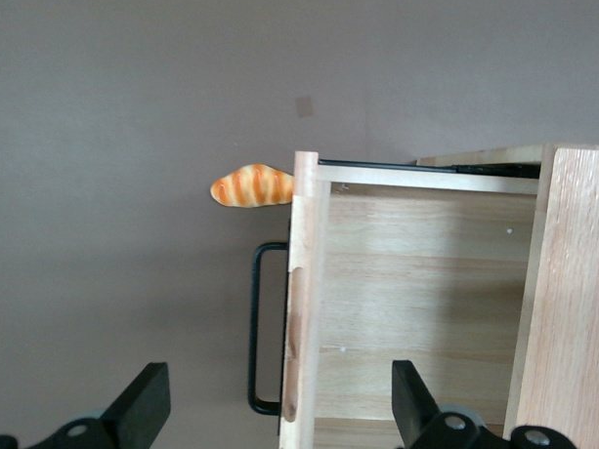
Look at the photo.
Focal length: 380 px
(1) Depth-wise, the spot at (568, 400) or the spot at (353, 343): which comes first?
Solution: The spot at (568, 400)
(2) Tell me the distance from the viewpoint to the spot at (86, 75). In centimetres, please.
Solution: 57.0 cm
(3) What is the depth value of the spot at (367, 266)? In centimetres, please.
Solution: 39.3 cm
